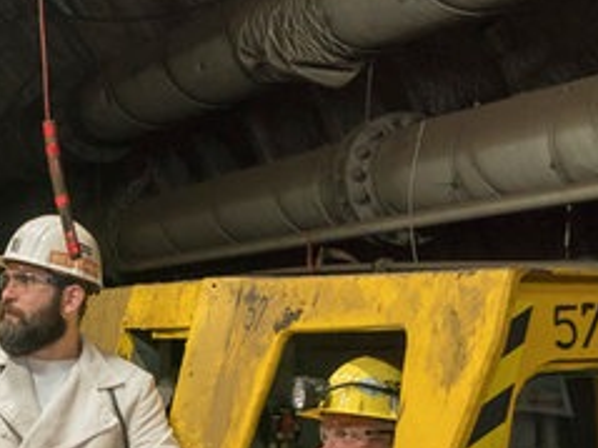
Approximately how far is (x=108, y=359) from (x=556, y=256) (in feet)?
13.3

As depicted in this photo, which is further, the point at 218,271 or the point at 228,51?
the point at 218,271

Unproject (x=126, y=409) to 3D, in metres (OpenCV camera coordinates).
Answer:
(-0.49, 0.53, 4.15)

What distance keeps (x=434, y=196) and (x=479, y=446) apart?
4067mm

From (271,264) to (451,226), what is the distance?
2379 millimetres

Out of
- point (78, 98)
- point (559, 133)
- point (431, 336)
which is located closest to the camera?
point (431, 336)

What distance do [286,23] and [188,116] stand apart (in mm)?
1985

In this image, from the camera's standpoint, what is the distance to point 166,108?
946 cm

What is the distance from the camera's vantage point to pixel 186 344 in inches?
184

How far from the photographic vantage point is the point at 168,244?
392 inches

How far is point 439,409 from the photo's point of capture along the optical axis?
10.2ft

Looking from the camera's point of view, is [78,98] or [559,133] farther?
[78,98]

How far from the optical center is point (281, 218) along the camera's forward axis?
27.9ft

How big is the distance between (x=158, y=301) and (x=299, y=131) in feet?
16.0

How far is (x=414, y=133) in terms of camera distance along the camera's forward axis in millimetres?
7376

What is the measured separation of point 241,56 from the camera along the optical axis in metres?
8.15

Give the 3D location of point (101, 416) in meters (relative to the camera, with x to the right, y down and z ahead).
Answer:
(-0.56, 0.55, 4.11)

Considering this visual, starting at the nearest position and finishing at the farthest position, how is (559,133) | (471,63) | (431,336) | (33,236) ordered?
(431,336) < (33,236) < (559,133) < (471,63)

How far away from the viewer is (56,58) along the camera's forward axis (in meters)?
11.7

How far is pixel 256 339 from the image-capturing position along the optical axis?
398cm

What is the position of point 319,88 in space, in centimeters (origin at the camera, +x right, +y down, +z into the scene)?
(11, -82, 910)

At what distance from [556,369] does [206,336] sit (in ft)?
4.42

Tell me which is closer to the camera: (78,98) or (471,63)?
(471,63)
